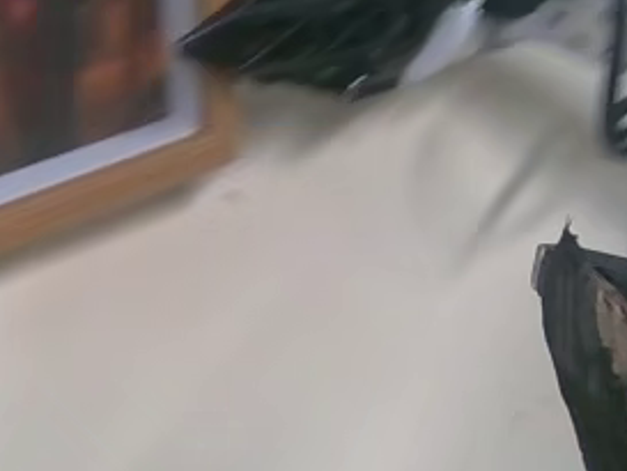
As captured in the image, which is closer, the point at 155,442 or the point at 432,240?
the point at 155,442

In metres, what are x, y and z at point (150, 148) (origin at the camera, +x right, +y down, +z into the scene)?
(-0.048, -0.026, 0.265)

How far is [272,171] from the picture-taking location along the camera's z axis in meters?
0.31

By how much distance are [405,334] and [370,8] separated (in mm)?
100

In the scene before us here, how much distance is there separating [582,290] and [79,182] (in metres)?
0.18

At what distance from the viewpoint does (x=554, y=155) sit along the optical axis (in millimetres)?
375

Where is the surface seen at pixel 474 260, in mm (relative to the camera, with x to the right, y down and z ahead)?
(54, 8, 321)

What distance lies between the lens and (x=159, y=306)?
25.6 centimetres

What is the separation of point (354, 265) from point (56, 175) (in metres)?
0.10

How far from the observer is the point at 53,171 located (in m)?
0.24

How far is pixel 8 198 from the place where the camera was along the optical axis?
23.5cm

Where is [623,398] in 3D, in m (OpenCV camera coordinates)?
(0.028, 0.015, 0.089)

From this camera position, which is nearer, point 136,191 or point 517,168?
point 136,191

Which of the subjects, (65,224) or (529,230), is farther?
(529,230)

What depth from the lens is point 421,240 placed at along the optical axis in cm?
31.7

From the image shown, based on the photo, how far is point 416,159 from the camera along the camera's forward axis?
0.34 m

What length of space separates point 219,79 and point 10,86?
69 millimetres

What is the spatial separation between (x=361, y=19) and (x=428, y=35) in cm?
2.9

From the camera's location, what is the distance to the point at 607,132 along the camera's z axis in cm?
33.9

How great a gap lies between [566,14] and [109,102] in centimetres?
17.1

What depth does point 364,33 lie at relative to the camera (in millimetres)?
271
